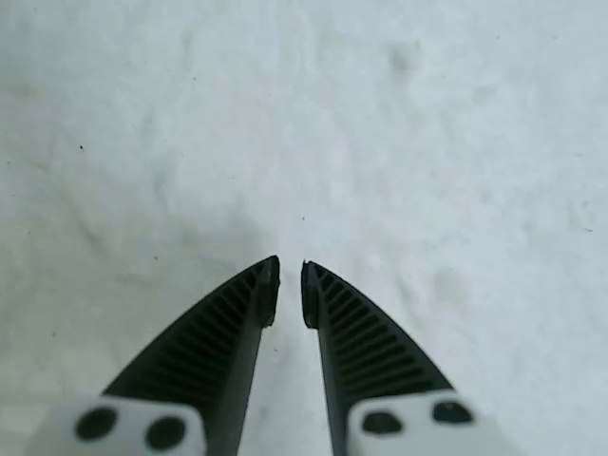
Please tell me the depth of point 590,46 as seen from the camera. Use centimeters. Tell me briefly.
The distance between the lens and point 590,46 is 16.1 centimeters.
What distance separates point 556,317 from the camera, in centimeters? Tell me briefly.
Point 556,317 lies at roughly 16.1 centimeters from the camera.
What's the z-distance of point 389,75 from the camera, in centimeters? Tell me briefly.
In camera coordinates, point 389,75 has a depth of 15.8 centimeters.
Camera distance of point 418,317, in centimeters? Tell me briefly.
Seen from the camera, point 418,317 lies at a depth of 15.9 centimeters.
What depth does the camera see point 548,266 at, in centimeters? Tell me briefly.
From where the picture was taken, point 548,266 is about 16.1 centimeters away.
